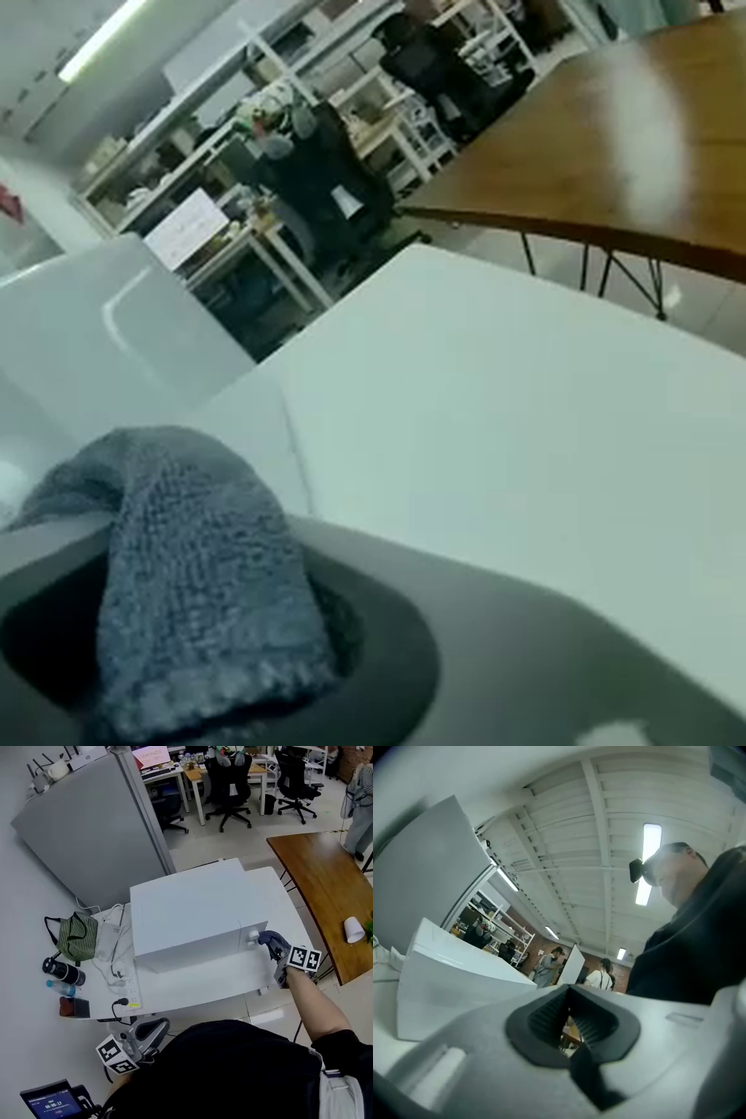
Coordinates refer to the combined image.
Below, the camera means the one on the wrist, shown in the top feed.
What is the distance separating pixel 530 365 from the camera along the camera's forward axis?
31.7 cm

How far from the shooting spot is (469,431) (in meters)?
0.302

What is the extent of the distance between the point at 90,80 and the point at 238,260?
2.279 meters

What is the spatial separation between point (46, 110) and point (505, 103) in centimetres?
336.0

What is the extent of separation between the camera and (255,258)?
8.140 feet

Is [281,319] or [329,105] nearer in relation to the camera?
[329,105]

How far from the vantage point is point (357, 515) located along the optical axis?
301 mm

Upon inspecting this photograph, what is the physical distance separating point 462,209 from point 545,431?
45.6 cm

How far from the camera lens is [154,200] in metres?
2.420

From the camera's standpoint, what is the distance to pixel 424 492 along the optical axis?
28.5cm

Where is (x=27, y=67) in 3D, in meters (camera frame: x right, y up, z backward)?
(-2.293, 2.304, -1.488)

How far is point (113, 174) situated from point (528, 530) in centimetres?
332.6

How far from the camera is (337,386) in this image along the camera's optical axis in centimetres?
44.0

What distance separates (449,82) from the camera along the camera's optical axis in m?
1.841

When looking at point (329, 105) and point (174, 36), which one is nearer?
point (329, 105)

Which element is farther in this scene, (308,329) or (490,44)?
(490,44)

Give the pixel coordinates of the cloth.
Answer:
[194,583]

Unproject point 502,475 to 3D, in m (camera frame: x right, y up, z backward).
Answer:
(0.085, -0.065, -0.266)
